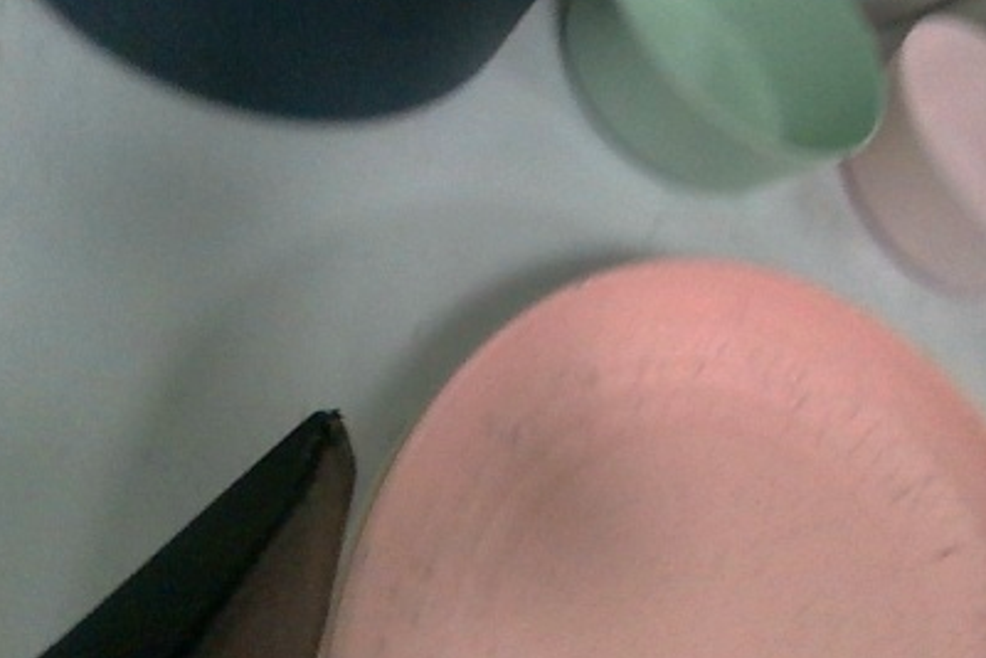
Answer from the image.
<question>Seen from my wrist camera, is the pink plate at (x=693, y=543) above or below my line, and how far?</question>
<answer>131 millimetres down</answer>
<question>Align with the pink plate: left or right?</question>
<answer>Right</answer>
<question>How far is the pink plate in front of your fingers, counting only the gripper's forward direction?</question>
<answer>100 millimetres</answer>
